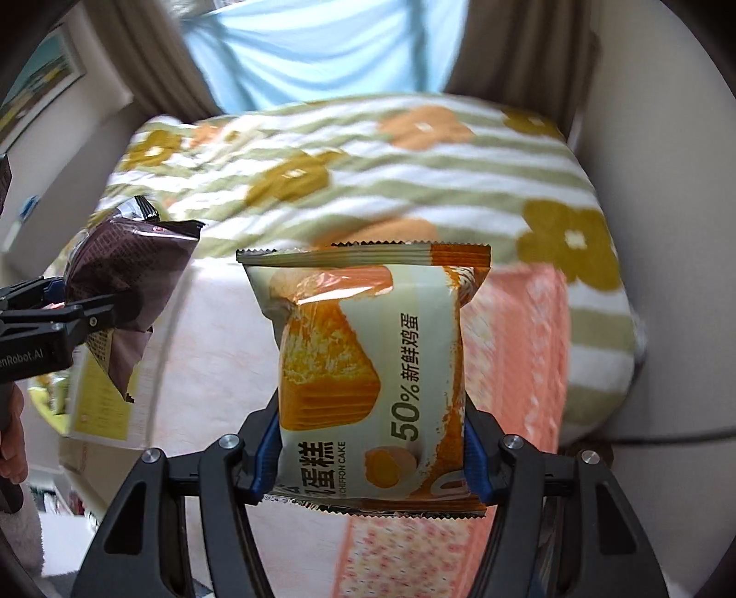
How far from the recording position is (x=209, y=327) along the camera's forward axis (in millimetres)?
288

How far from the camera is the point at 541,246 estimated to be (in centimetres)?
46.1

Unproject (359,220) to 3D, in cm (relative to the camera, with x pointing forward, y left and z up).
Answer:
(54.1, 1.7, 18.5)

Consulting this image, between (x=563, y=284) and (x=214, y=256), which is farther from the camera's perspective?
(x=214, y=256)

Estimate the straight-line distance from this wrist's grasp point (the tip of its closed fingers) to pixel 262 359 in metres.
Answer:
0.172

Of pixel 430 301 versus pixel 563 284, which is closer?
pixel 430 301

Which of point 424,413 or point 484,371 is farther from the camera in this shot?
point 484,371

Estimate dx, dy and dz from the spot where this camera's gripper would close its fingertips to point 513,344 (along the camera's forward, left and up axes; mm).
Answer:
(106, -133, 8)

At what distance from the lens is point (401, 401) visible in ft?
0.252

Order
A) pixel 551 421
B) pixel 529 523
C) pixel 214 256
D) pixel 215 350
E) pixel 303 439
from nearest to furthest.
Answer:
1. pixel 529 523
2. pixel 303 439
3. pixel 551 421
4. pixel 215 350
5. pixel 214 256

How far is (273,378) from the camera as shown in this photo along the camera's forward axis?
0.833 ft

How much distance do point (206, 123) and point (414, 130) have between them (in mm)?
980

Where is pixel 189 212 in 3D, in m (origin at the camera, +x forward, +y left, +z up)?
(0.686, 0.536, 0.305)

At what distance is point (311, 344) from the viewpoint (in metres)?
0.080

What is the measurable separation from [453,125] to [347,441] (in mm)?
883

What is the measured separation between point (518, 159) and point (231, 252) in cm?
74.9

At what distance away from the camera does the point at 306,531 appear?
18.9 centimetres

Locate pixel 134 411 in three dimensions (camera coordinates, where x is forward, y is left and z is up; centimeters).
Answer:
(23.1, 27.3, -11.5)

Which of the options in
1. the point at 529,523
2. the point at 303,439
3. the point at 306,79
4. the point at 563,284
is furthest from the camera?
the point at 306,79

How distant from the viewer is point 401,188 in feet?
1.882

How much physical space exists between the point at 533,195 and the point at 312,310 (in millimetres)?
643

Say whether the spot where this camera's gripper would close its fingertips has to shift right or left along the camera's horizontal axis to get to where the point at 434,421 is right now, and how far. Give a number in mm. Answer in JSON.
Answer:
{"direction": "right", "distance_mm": 19}

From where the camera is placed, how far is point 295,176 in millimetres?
654

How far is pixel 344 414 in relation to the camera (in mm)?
75

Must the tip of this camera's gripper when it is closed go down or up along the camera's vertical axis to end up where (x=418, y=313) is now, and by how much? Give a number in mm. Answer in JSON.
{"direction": "up", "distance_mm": 37}

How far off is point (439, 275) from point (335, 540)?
9.16 inches

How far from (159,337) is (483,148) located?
0.810 metres
